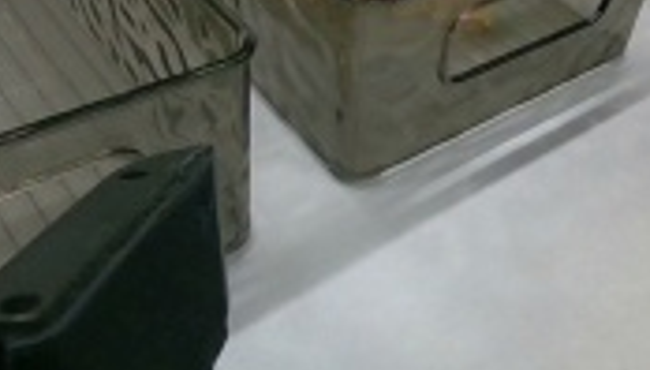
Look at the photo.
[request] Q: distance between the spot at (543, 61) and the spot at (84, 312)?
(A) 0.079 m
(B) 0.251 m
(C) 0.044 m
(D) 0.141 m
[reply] (B)
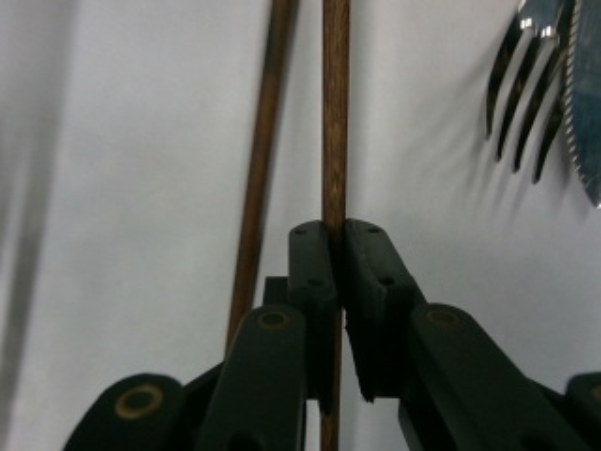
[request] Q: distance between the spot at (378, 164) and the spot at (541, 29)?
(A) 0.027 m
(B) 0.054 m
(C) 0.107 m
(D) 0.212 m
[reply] (B)
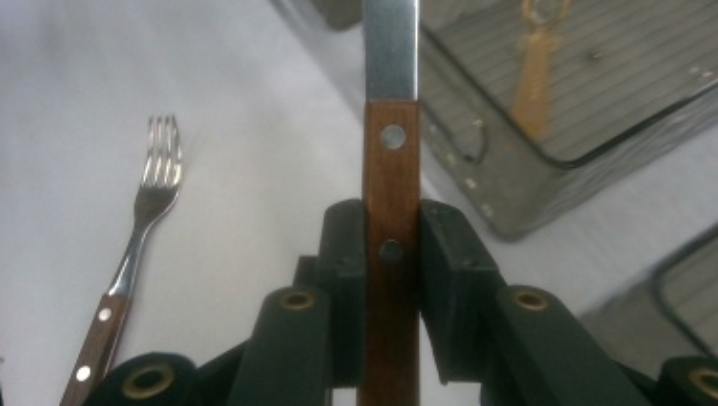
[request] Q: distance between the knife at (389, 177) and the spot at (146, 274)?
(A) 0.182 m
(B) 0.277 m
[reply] (A)
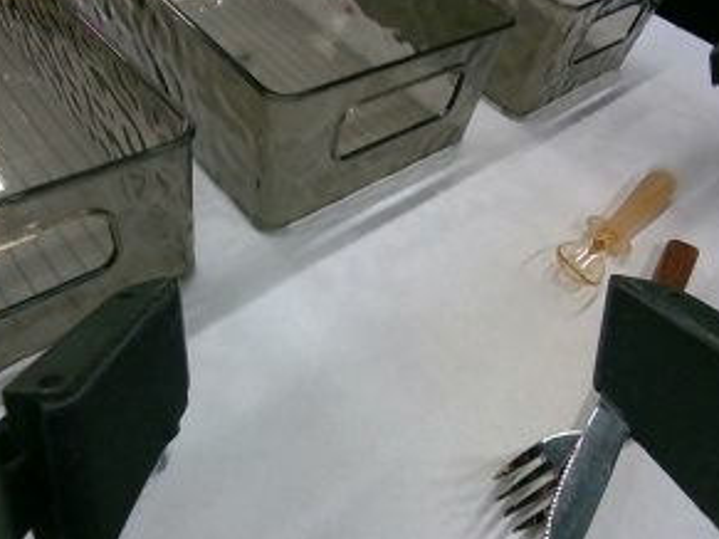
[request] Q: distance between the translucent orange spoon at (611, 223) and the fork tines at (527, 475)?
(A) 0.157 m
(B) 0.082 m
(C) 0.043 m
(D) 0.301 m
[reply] (A)
